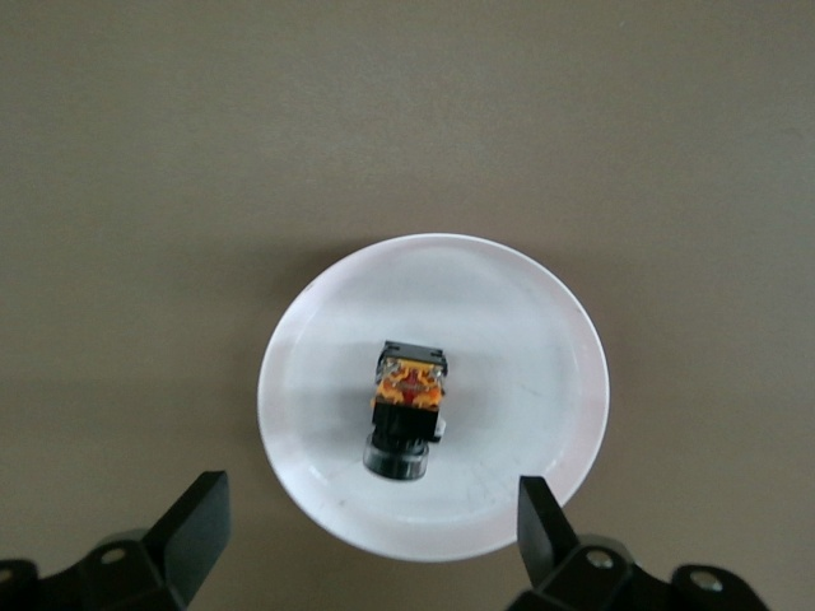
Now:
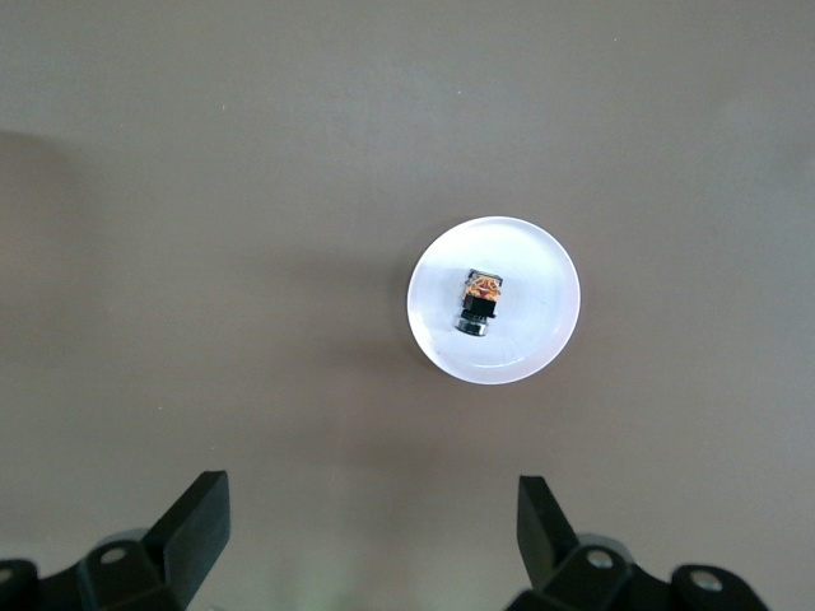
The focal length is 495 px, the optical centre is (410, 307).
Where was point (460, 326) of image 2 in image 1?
[372, 464]
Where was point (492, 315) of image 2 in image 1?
[432, 436]
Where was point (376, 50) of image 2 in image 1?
out of view
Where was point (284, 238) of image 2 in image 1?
[2, 313]
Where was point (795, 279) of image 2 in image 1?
out of view
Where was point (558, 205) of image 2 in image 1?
[548, 199]
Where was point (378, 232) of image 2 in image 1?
[192, 284]
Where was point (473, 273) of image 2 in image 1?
[387, 353]
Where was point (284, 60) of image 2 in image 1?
out of view
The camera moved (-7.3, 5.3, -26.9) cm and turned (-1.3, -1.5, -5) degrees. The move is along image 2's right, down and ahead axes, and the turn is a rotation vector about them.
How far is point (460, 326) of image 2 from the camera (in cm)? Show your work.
Match in image 1: (372, 464)
Lens distortion: small
With the camera's turn undone = (372, 464) rotated by (1.3, 1.5, 5) degrees = (372, 448)
Disparity in y = 448 - 326 = 122 px
Pixels from centre = 448 - 307 = 141 px
Depth = (focal length * move down - pixels from centre * move ahead) / disparity = (495 * 5.3 - 141 * (-26.9)) / 122 = (2623.5 - (-3792.9)) / 122 = 6416.4 / 122 = 52.6 cm
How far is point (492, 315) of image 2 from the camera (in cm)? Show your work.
Match in image 1: (432, 436)
Lens distortion: small
With the camera's turn undone = (432, 436) rotated by (1.3, 1.5, 5) degrees = (434, 426)
Disparity in y = 426 - 315 = 111 px
Pixels from centre = 426 - 307 = 119 px
Depth = (focal length * move down - pixels from centre * move ahead) / disparity = (495 * 5.3 - 119 * (-26.9)) / 111 = (2623.5 - (-3201.1)) / 111 = 5824.6 / 111 = 52.5 cm
